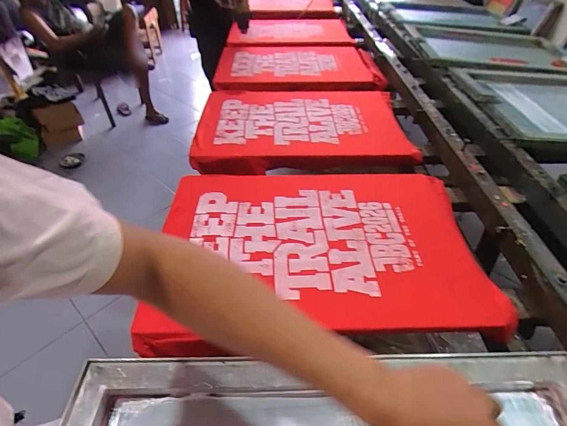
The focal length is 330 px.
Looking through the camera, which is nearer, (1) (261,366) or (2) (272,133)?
(1) (261,366)

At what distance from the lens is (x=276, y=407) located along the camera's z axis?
16.96 inches

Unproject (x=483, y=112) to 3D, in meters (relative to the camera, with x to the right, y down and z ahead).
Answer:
(0.593, -0.297, 0.962)

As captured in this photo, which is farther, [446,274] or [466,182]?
[466,182]

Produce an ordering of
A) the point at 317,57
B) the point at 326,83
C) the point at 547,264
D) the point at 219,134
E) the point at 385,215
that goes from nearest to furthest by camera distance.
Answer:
the point at 547,264, the point at 385,215, the point at 219,134, the point at 326,83, the point at 317,57

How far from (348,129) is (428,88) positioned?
0.536m

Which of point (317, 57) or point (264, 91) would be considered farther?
point (317, 57)

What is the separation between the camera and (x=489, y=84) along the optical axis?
1.125m

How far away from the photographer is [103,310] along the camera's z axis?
5.002 feet

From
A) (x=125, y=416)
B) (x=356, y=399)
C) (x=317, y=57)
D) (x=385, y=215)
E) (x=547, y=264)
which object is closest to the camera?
(x=356, y=399)

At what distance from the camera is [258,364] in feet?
1.468

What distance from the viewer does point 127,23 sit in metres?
2.298

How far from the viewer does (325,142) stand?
91.6 centimetres

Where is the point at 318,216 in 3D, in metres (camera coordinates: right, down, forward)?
(0.074, 0.008, 0.698)

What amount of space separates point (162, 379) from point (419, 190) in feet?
2.119

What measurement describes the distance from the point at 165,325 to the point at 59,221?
1.003ft

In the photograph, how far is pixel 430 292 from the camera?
568mm

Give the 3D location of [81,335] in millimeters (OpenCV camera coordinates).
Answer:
(-915, 553, 1473)

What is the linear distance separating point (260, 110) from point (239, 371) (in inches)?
31.91

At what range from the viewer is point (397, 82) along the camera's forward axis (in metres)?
1.128

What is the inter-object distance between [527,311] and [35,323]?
1.781 meters

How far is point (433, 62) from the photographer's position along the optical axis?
119.5cm

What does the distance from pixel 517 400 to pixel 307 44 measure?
5.257ft
